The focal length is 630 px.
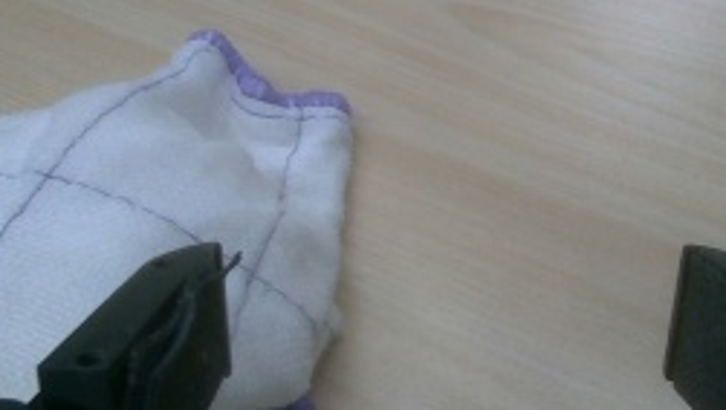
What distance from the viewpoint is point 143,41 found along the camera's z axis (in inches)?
9.55

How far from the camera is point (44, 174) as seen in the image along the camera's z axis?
0.135m

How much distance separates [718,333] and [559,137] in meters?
0.112

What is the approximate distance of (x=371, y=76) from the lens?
21.4 cm

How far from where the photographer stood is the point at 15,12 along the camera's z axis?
0.265 m

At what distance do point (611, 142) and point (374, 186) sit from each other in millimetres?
71

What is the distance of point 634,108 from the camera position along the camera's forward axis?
7.48 inches

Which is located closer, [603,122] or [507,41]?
[603,122]

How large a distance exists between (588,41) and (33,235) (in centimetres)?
17.4

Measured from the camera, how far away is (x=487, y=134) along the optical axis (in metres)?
0.192

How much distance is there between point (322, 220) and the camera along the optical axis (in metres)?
0.170

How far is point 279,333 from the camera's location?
0.129m

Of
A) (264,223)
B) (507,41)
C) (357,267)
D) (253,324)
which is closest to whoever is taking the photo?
(253,324)

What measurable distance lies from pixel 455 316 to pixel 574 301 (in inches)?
1.19

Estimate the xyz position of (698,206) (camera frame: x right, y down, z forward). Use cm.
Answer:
(9.1, 0.0, 16.7)

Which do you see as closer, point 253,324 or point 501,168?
point 253,324

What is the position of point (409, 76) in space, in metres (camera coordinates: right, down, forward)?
(0.016, -0.043, 0.211)

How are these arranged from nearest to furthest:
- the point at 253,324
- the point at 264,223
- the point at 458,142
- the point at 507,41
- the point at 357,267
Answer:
the point at 253,324 → the point at 264,223 → the point at 357,267 → the point at 458,142 → the point at 507,41

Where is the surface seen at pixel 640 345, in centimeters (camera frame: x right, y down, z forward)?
(6.7, 3.4, 14.7)

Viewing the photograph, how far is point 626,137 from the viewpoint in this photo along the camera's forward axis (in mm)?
184

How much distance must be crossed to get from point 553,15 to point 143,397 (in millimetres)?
197
